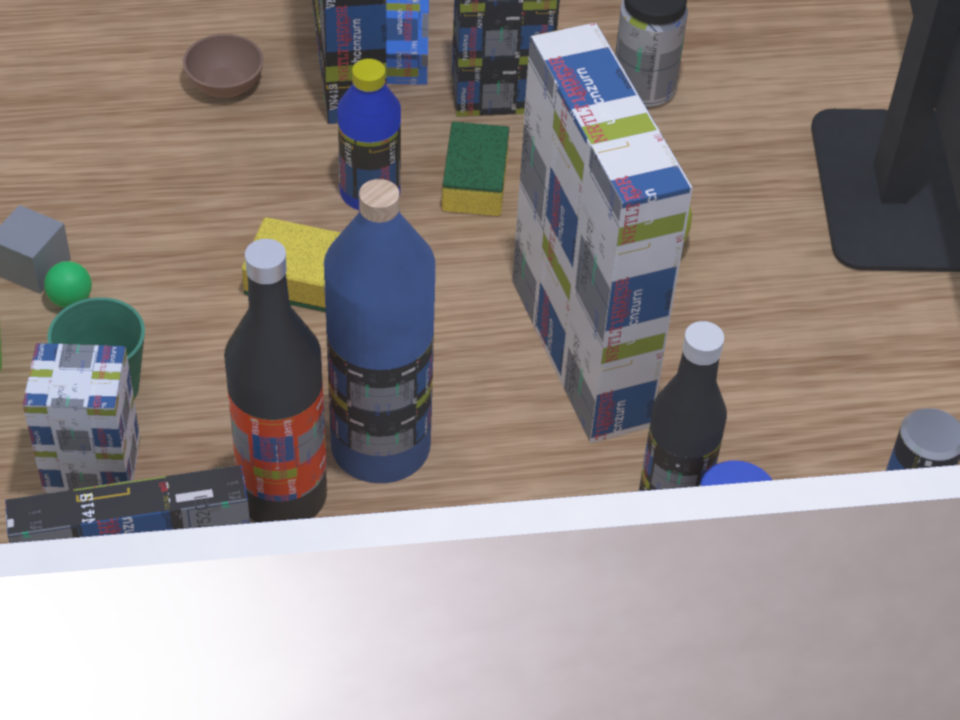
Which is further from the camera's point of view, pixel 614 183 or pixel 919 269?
pixel 919 269

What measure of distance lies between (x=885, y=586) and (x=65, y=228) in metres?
1.032

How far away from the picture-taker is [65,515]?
1.505 meters

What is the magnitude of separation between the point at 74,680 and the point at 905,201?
1.119 meters

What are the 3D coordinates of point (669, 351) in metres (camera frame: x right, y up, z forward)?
(0.174, 0.008, 1.759)

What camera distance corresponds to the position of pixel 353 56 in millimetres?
1870

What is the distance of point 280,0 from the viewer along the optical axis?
80.92 inches

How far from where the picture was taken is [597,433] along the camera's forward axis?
1679 mm

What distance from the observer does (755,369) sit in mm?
1749

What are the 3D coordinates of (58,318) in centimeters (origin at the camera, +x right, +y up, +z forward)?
(-36.6, 3.6, 166.0)

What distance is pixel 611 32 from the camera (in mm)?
2042

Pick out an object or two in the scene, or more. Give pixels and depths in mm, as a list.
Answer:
- sponge [475,168]: 1848 mm
- box [81,416]: 1545 mm

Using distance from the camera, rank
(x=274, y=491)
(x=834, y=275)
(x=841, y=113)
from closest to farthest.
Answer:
1. (x=274, y=491)
2. (x=834, y=275)
3. (x=841, y=113)

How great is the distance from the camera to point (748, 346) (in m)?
1.767

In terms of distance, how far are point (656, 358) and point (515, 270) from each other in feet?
0.710

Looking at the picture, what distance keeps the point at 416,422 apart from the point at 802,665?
574mm

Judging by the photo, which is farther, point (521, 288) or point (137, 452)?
point (521, 288)

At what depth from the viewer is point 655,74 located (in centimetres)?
192.8
